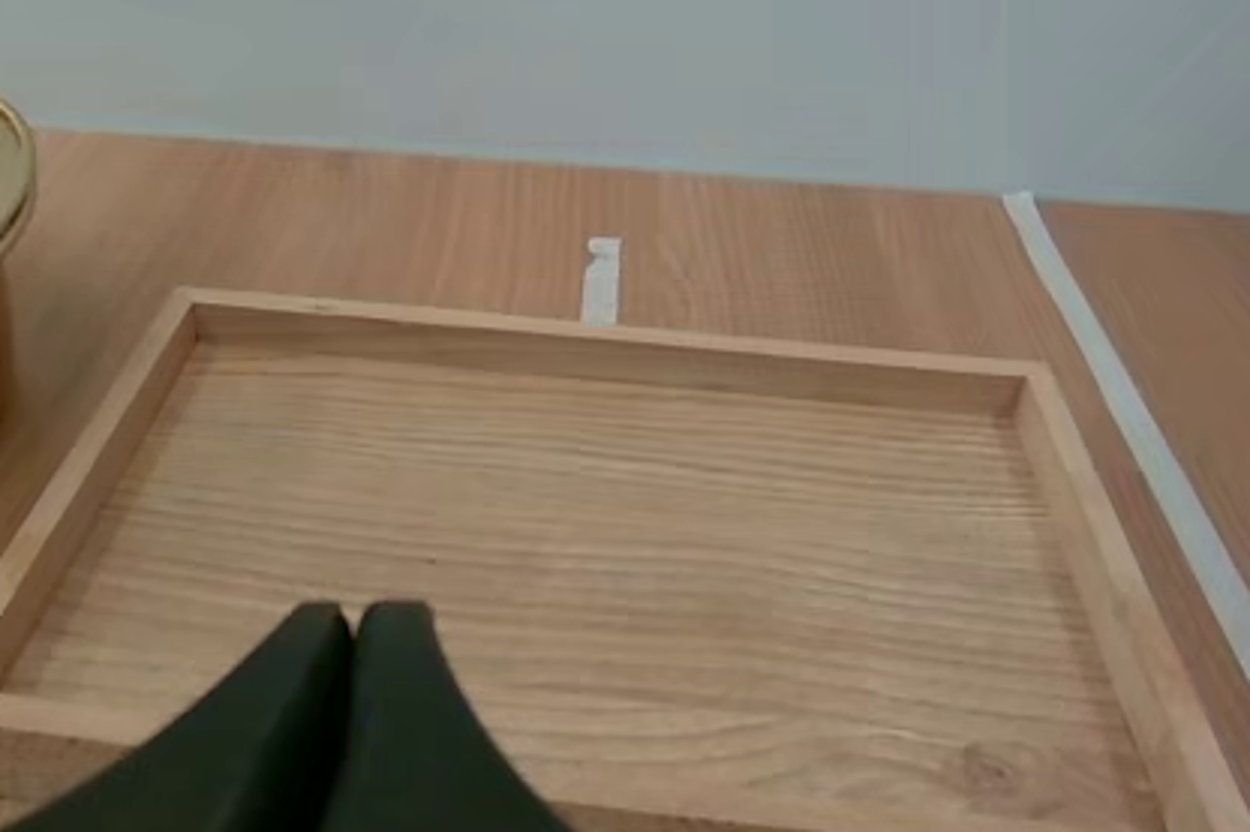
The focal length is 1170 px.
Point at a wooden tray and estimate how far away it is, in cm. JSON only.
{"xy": [572, 542], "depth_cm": 29.3}
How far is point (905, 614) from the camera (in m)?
0.28
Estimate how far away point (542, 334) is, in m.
0.34
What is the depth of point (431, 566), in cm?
28.5
